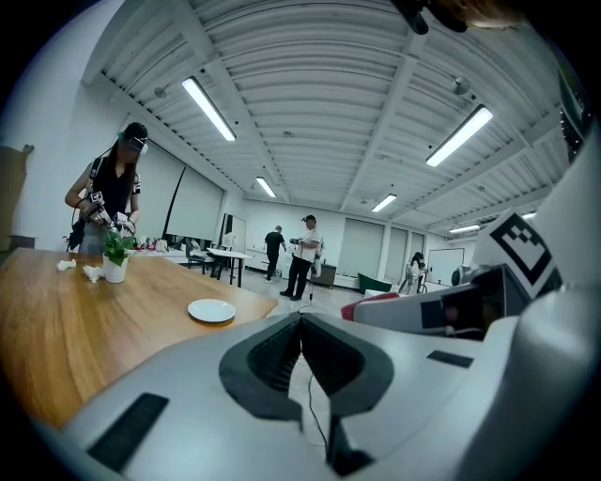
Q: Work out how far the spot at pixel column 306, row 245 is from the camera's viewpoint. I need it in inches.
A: Maybe 109.5 inches.
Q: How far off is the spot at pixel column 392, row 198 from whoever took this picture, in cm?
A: Around 287.9 centimetres.
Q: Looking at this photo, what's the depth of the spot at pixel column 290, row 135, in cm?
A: That's 213.6 centimetres.
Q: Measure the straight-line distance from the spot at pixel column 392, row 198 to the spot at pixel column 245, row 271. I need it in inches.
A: About 191.0 inches, straight-line.
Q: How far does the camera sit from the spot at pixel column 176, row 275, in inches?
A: The depth is 23.6 inches.
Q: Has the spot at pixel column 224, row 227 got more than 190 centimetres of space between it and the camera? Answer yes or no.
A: yes
